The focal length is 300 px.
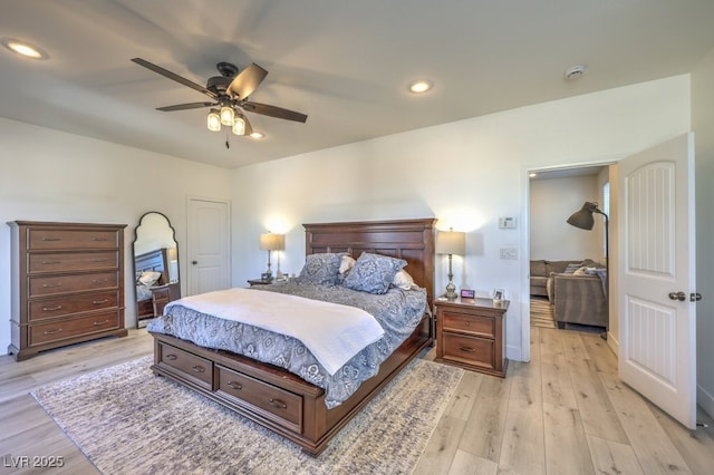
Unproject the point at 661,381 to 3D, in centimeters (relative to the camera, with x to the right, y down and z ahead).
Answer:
(231, 110, 230)

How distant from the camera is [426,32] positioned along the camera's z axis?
2.02 metres

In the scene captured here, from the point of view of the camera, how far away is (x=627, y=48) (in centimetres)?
221

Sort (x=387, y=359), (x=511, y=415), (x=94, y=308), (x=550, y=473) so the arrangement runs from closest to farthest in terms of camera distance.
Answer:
(x=550, y=473) < (x=511, y=415) < (x=387, y=359) < (x=94, y=308)

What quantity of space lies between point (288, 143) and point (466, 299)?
10.3ft

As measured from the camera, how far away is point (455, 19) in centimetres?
189

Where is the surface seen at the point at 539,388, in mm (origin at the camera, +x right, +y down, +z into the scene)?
(1588, 1316, 2637)

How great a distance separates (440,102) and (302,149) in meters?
2.34

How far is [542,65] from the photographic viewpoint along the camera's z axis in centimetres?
241

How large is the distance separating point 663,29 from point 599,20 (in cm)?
51

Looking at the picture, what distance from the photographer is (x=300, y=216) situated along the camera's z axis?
494 centimetres

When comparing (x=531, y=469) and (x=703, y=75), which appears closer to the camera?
(x=531, y=469)

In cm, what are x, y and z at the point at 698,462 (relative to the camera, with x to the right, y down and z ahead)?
(199, 131, 177)

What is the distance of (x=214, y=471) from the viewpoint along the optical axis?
174 cm

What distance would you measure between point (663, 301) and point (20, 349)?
19.9 feet

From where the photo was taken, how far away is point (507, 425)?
7.01ft

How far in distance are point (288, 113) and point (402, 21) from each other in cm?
105

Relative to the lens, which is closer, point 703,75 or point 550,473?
point 550,473

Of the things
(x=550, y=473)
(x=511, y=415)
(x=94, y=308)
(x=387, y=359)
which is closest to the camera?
(x=550, y=473)

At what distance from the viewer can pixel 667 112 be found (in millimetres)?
2643

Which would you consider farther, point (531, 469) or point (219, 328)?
point (219, 328)

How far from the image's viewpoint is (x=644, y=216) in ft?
8.13

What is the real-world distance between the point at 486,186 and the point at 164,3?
124 inches
